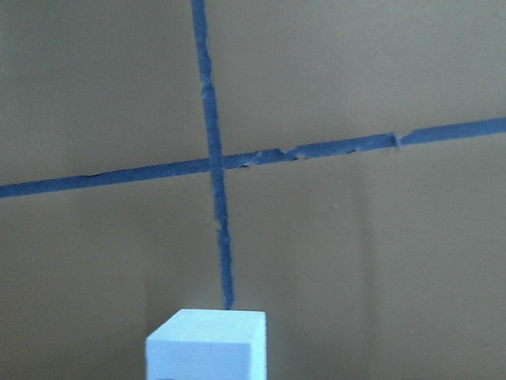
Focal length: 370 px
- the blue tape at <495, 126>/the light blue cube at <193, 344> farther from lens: blue tape
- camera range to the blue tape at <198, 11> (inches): 10.7
